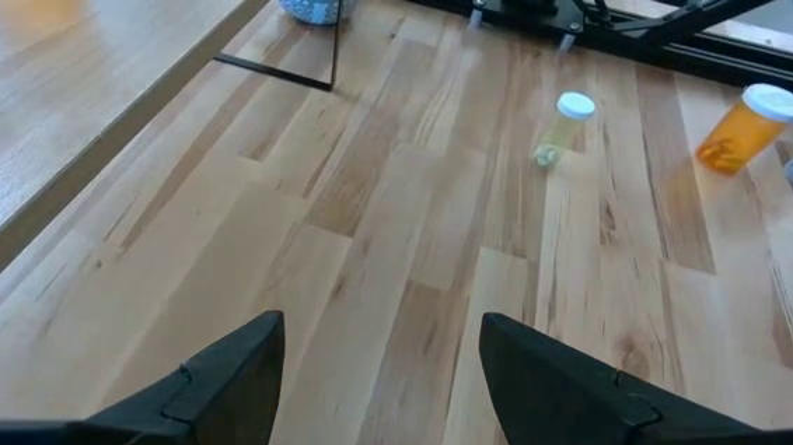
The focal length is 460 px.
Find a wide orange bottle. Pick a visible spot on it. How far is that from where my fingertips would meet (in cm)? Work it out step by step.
Where the fingertips would meet: pixel (392, 335), depth ~ 11.0 cm
Wide orange bottle: pixel (760, 116), depth ~ 36.6 cm
Ahead = object depth - fingertip depth = 36.6 - 11.0 = 25.6 cm
Right of the fingertips ~ 32.4 cm
Down from the fingertips ~ -13.3 cm
Distance = sqrt(ahead**2 + right**2 + down**2) = sqrt(25.6**2 + 32.4**2 + (-13.3)**2) = 43.4 cm
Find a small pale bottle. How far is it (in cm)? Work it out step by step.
Location: (576, 107)
Edge pixels: (537, 164), (583, 94)
Apparent size = sqrt((583 - 537)**2 + (164 - 94)**2) = 84 px
Actual size ~ 6.4 cm
Distance = focal length * actual size / apparent size = 460 * 6.4 / 84 = 35.0 cm
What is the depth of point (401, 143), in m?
0.39
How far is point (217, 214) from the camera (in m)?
0.32
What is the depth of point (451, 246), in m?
0.32
